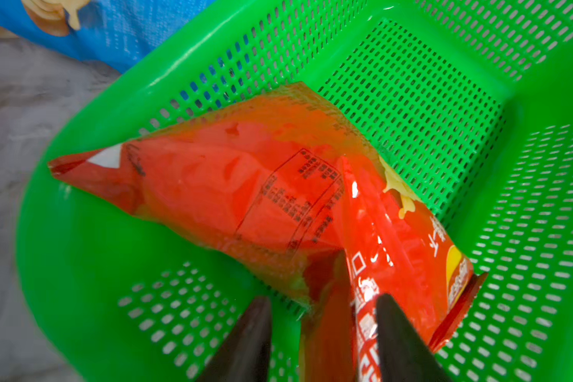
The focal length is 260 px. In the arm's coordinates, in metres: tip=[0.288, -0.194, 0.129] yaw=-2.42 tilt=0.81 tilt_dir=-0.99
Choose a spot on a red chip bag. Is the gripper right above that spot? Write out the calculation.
Red chip bag: pixel (265, 178)
Where the gripper would land: (319, 302)
Error right in the picture ≈ -0.025 m
Error up in the picture ≈ 0.046 m
Picture right, in the arm's axes = (cos(yaw), sin(yaw)) = (cos(-2.42), sin(-2.42)) = (-0.751, -0.661)
Picture up, in the arm's axes = (-sin(yaw), cos(yaw)) = (0.661, -0.751)
Move = error right × picture right + error up × picture up = -0.025 × (-0.751, -0.661) + 0.046 × (0.661, -0.751) = (0.049, -0.018) m
Goal = tip + move = (0.288, -0.194) + (0.049, -0.018) = (0.337, -0.212) m
Length of the move = √(0.049² + (-0.018)²) = 0.052 m
Lined up (within 0.02 m)? 0.052 ≥ 0.02, so no
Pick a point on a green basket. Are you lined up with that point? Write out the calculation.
Green basket: pixel (490, 63)
Where the gripper would land: (319, 302)
Error right in the picture ≈ 0.187 m
Error up in the picture ≈ 0.190 m
Picture right, in the arm's axes = (cos(yaw), sin(yaw)) = (cos(-2.42), sin(-2.42)) = (-0.751, -0.661)
Picture up, in the arm's axes = (-sin(yaw), cos(yaw)) = (0.661, -0.751)
Move = error right × picture right + error up × picture up = 0.187 × (-0.751, -0.661) + 0.190 × (0.661, -0.751) = (-0.015, -0.266) m
Goal = tip + move = (0.288, -0.194) + (-0.015, -0.266) = (0.273, -0.460) m
Length of the move = √((-0.015)² + (-0.266)²) = 0.266 m
Lined up (within 0.02 m)? 0.266 ≥ 0.02, so no
